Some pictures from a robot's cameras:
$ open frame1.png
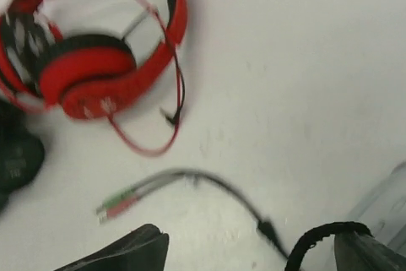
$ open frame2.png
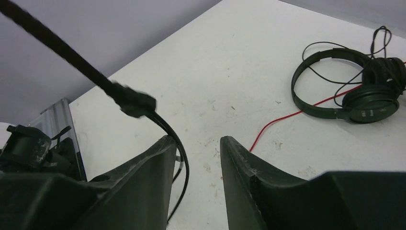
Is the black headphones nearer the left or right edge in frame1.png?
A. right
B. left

B

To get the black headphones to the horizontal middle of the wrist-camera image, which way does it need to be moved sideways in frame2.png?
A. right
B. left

B

